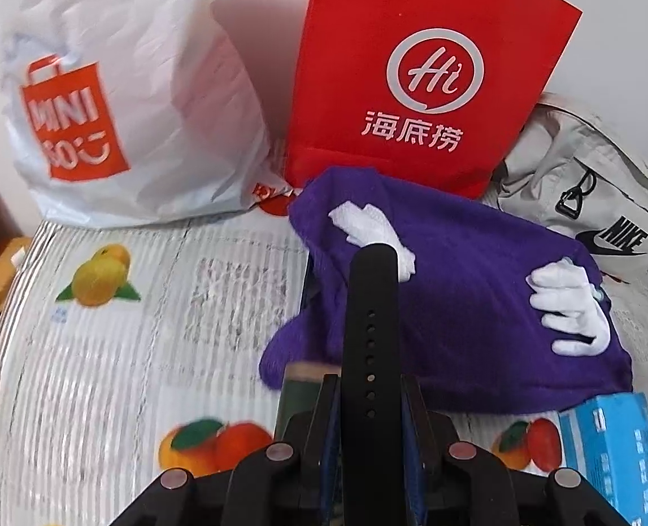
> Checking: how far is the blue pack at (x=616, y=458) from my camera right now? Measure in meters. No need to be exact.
0.17
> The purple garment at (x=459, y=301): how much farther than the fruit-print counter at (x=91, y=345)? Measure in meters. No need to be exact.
0.07
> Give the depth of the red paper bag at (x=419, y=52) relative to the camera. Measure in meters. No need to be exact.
0.24
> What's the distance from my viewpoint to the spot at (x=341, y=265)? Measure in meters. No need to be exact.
0.29
